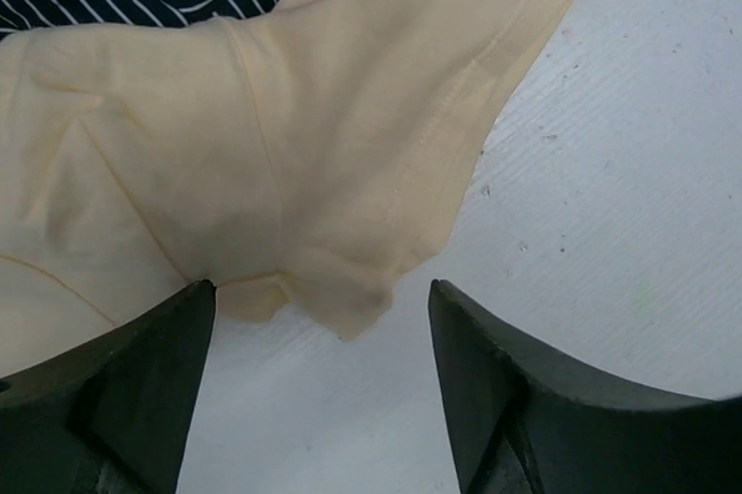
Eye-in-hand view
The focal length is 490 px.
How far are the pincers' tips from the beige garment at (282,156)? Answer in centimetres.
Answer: 4.1 cm.
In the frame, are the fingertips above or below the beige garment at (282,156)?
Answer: Below.
